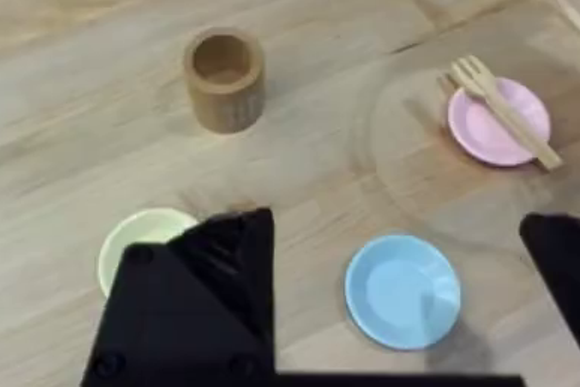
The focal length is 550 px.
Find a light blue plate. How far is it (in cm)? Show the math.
Location: (402, 285)
Endpoints: (360, 250), (444, 334)
Size in pixels = √((444 − 360)² + (334 − 250)²) = 119 px
True size ≈ 7.8 cm
Depth = focal length × true size ÷ size in pixels = 550 × 7.8 ÷ 119 = 36.1 cm
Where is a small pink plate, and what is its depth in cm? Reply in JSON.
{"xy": [481, 135], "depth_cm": 43.0}
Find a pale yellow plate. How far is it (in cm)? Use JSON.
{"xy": [155, 225], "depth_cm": 39.1}
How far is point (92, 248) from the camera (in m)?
0.392
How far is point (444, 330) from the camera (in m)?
0.364
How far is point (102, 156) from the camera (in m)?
0.420
